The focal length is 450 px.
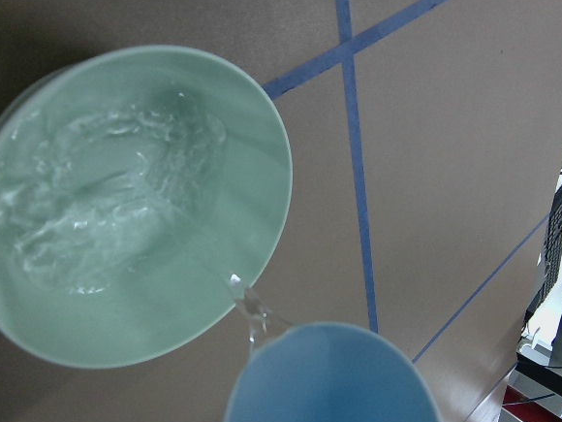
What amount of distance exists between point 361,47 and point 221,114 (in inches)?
4.58

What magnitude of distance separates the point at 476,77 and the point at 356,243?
16.8 cm

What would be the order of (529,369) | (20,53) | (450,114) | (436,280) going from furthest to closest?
(529,369)
(436,280)
(450,114)
(20,53)

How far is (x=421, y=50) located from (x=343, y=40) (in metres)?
0.078

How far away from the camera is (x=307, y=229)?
0.290 m

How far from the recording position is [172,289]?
202 millimetres

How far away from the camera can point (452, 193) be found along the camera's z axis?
0.409 m

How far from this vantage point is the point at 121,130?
0.180 meters

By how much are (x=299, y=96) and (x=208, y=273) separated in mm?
107

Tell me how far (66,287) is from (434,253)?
1.140 feet

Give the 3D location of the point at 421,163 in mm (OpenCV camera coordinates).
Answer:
(111, -38, 352)

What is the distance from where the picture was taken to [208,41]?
196 mm

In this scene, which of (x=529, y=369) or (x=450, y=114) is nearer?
(x=450, y=114)

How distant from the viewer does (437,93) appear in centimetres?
33.0

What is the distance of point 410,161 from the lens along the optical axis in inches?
13.44

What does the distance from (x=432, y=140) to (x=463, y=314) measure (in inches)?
12.20

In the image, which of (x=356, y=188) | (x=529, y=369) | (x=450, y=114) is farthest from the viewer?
(x=529, y=369)

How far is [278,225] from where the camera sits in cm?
20.3

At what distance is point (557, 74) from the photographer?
0.469 meters

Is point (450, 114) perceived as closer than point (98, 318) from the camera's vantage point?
No

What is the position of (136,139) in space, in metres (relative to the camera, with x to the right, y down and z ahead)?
(-0.060, -0.029, 0.186)

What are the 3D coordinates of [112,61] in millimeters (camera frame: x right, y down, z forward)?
(-47, -42, 128)
